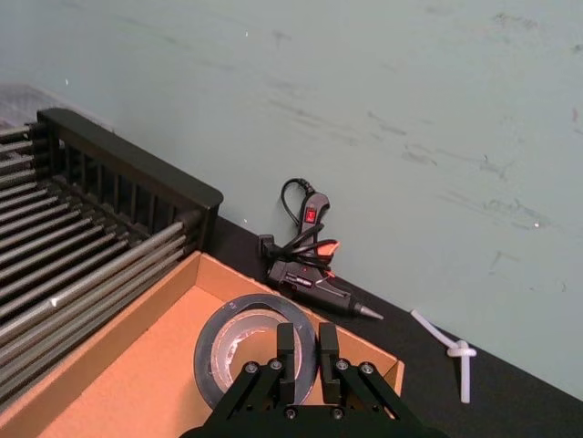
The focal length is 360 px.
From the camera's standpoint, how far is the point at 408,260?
375mm

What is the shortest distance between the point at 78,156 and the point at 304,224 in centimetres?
24.5

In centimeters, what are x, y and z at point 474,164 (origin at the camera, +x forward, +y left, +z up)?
(31.3, -15.8, 5.2)

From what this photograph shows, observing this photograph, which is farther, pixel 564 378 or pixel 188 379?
pixel 564 378

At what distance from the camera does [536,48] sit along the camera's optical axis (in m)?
0.263

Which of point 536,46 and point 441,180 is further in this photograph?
point 441,180

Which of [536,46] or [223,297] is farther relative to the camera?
[223,297]

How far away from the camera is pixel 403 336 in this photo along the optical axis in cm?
37.2

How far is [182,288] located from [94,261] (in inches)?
3.21

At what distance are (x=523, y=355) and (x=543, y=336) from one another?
1.26 inches

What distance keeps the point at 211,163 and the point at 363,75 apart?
7.92 inches

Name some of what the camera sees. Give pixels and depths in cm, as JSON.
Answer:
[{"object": "white knotted strip", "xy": [454, 350], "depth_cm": 35.9}, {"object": "cardboard floor", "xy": [137, 365], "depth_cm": 26.4}]

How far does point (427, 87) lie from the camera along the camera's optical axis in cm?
30.1

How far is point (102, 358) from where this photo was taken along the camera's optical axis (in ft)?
0.798

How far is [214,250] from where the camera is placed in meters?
0.398

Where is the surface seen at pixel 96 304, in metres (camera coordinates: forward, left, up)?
(0.242, 0.135, -0.054)

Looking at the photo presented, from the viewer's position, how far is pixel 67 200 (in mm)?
371

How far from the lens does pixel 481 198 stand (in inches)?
12.68
